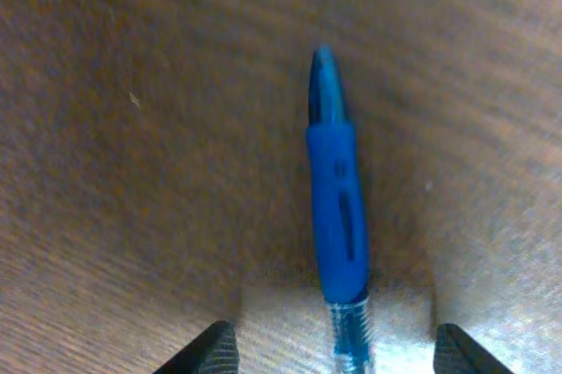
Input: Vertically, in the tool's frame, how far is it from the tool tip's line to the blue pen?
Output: up by 31 mm
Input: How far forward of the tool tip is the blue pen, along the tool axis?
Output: 8 mm
